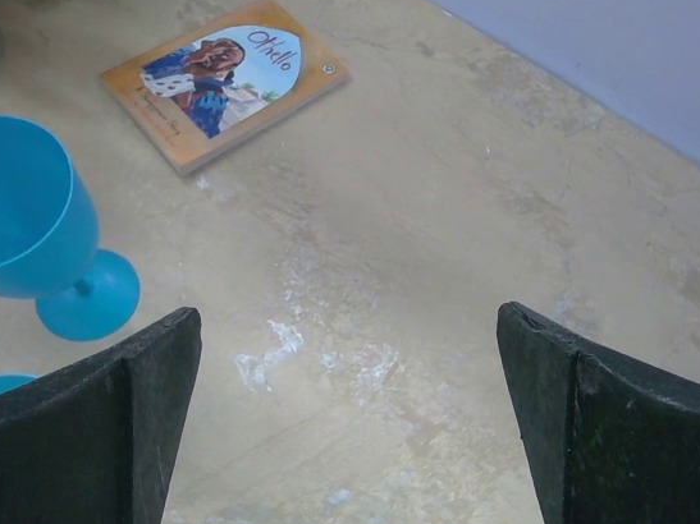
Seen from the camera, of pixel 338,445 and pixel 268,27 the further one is pixel 268,27.
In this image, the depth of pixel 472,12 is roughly 57.5 cm.
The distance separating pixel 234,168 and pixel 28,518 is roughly 40.2 cm.
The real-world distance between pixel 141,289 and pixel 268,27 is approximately 29.6 cm.
